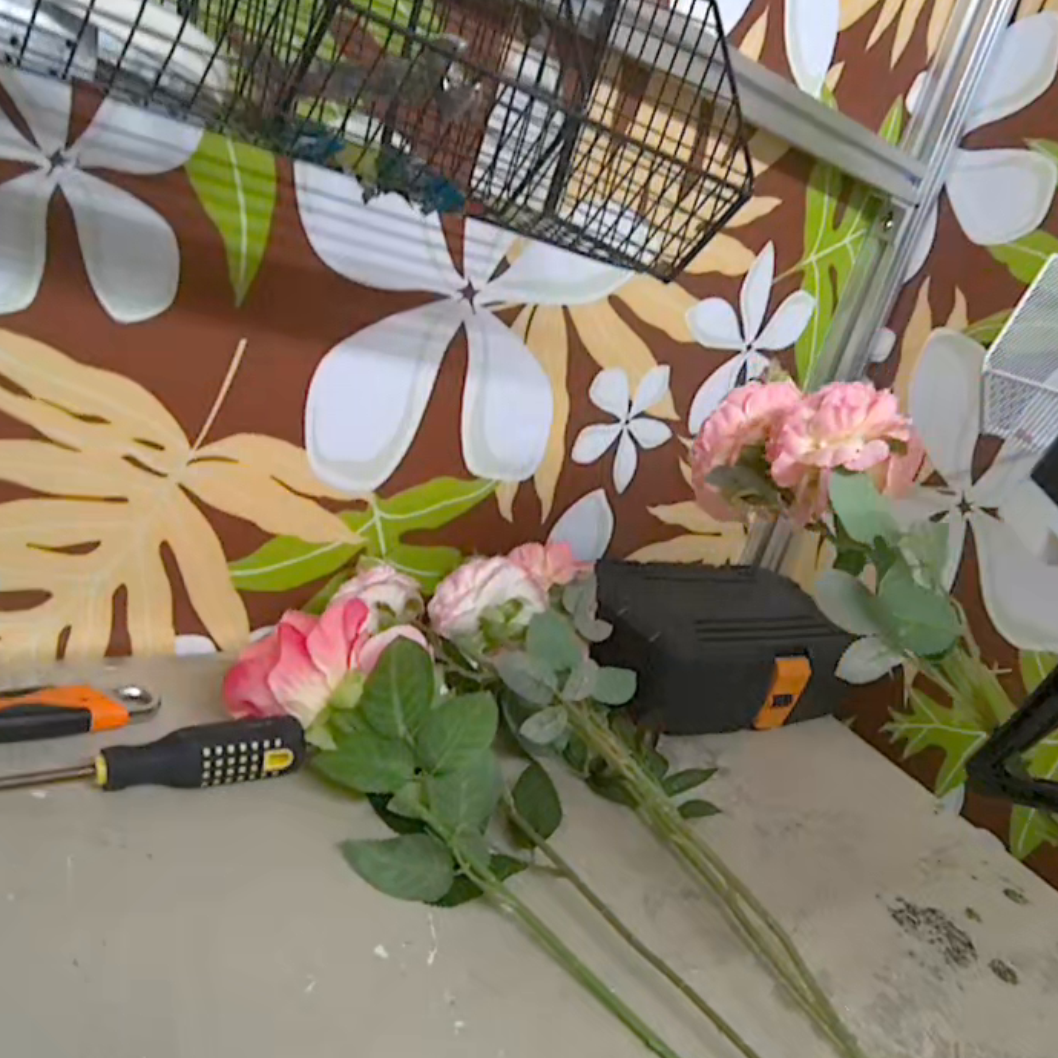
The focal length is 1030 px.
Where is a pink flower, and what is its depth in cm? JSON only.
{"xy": [488, 591], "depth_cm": 61.6}
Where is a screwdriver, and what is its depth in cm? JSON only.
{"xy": [223, 750], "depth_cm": 48.9}
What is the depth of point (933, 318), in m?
0.856
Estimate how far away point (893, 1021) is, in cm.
53.8
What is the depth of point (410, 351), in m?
0.632
